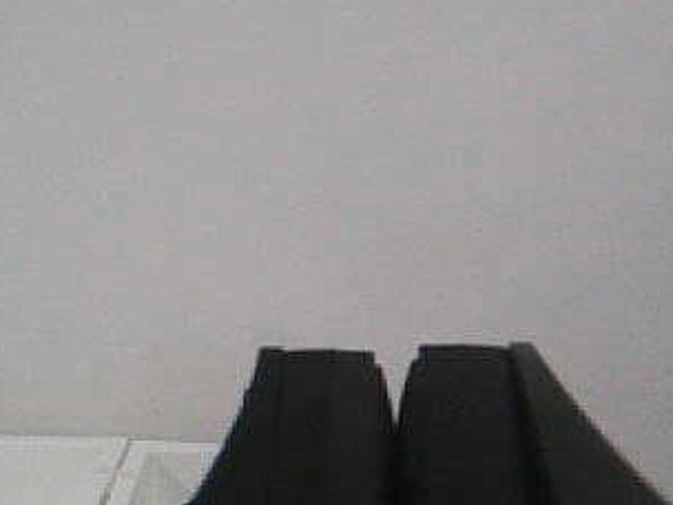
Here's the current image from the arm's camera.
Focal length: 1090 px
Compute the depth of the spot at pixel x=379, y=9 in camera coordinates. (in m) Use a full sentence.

The distance between the lens and the spot at pixel x=379, y=9 is 0.638m.

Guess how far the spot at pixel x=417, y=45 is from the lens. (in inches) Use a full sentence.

Measured from the camera, the spot at pixel x=417, y=45 is 25.3in away.

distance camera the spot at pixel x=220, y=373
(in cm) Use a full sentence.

The range from the camera to the spot at pixel x=220, y=373 is 72.1cm.

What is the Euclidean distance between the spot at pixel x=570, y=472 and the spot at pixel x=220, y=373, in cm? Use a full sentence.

As the crow flies, the spot at pixel x=570, y=472 to the spot at pixel x=220, y=373 is 64.0cm.

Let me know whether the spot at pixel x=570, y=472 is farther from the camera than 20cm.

nope

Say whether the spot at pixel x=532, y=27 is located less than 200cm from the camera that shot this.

yep

